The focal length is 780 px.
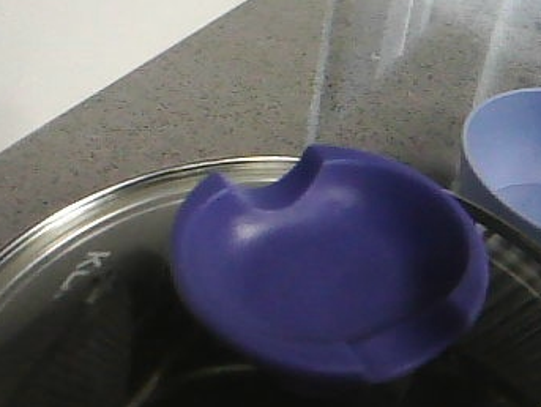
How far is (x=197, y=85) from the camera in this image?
1.742 feet

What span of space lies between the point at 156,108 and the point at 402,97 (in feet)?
0.57

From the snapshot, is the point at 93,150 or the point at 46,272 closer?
the point at 46,272

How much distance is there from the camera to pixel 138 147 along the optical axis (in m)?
0.47

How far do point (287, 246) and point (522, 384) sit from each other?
0.08 metres

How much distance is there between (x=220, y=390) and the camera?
194 millimetres

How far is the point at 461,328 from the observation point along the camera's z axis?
14.0 cm

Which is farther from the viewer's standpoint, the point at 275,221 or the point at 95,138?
the point at 95,138

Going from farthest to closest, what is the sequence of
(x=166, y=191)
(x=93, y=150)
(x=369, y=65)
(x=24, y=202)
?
(x=369, y=65) > (x=93, y=150) > (x=24, y=202) > (x=166, y=191)

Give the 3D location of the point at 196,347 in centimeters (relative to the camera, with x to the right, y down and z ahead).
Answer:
(-1.8, 3.5, 19.9)

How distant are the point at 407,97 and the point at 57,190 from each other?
0.25 meters

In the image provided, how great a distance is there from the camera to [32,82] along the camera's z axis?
1.502 ft

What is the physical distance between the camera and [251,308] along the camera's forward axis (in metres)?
0.14

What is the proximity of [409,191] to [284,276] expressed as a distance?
0.03m

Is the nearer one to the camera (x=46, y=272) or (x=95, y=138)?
(x=46, y=272)

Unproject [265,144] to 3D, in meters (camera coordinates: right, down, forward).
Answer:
(-0.003, -0.037, 0.489)

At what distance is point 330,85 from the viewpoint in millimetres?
549

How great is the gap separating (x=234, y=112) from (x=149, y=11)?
9.3cm

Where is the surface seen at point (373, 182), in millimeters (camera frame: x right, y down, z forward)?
(22, -4, 167)

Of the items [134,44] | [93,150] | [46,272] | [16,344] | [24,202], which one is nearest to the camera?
[16,344]

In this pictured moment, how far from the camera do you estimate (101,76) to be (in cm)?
51.2

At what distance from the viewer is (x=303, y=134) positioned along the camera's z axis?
500mm

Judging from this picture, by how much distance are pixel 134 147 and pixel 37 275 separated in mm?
281
